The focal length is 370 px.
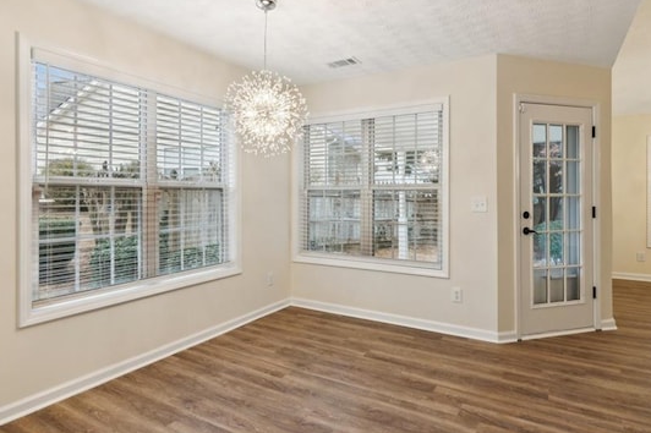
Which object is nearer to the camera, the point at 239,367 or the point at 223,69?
the point at 239,367

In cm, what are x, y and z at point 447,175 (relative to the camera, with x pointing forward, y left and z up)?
(355, -119, 40)

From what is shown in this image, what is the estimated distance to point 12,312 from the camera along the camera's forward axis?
2230 millimetres

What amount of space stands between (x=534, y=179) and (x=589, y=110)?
89 centimetres

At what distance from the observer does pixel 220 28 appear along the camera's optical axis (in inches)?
113

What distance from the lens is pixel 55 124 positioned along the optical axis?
2427 millimetres

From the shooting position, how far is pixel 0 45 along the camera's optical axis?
214cm

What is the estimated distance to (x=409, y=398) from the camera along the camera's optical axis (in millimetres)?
2418

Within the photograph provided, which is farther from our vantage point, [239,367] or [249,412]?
[239,367]

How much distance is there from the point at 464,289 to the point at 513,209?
873 mm

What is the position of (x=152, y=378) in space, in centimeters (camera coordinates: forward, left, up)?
(272, 125, -117)

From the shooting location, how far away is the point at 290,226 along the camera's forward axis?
4.46 metres

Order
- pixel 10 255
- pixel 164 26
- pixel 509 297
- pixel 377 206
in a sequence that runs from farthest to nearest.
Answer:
pixel 377 206
pixel 509 297
pixel 164 26
pixel 10 255

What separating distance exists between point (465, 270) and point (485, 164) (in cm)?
102

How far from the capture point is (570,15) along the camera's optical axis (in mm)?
2577

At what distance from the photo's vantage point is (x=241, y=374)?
109 inches

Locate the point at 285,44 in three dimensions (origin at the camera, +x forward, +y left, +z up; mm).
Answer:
(3157, 342, 1487)

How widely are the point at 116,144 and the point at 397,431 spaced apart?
107 inches

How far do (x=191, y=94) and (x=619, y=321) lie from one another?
4840mm

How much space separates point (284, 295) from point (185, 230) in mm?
1557

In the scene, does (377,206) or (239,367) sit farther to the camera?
(377,206)

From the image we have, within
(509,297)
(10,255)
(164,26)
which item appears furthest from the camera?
(509,297)

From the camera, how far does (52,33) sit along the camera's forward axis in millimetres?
2367
